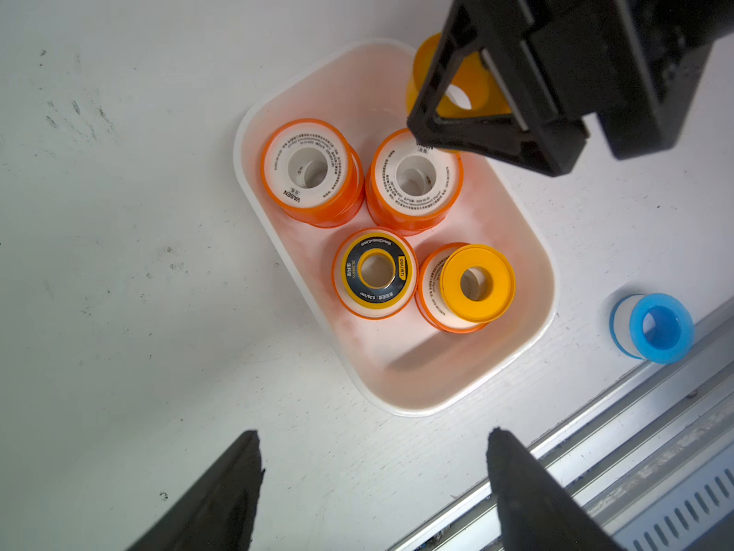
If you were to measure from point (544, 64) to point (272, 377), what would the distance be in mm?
270

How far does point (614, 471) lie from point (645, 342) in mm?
108

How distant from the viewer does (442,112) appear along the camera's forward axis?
154mm

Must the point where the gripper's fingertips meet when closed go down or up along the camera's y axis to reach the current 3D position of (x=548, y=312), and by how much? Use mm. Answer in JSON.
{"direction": "up", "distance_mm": 25}

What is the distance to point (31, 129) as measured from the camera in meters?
0.306

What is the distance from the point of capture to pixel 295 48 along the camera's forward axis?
30.2 centimetres

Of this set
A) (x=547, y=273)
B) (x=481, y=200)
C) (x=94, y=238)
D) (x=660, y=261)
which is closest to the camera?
(x=547, y=273)

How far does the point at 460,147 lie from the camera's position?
152 mm

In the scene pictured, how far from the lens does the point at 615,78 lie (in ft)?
0.254

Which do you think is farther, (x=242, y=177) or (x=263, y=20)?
(x=263, y=20)

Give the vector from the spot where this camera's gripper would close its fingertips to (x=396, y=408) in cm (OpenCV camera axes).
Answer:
(1.4, 3.4, 11.0)

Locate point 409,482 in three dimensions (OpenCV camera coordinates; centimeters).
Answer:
(3.7, 16.5, 26.2)

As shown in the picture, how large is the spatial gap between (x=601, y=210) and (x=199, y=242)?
0.372m

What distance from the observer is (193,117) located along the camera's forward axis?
11.81 inches

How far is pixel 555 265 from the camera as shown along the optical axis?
0.207 m

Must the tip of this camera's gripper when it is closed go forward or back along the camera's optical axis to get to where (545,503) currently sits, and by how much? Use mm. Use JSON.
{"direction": "back", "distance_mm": 32}

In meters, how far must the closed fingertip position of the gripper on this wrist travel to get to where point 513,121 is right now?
0.125

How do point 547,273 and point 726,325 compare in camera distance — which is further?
point 726,325

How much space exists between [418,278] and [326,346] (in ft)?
0.324

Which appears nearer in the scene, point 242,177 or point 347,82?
point 242,177

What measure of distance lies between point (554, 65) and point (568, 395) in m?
0.266

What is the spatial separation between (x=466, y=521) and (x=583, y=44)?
0.311m

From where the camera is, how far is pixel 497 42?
90mm

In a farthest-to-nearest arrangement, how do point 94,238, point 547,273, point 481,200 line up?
point 94,238 → point 481,200 → point 547,273

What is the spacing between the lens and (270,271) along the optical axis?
28.4cm

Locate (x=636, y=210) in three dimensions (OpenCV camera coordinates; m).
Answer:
(0.253, -0.057, 0.273)

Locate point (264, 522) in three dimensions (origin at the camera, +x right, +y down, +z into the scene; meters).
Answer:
(-0.084, 0.192, 0.264)
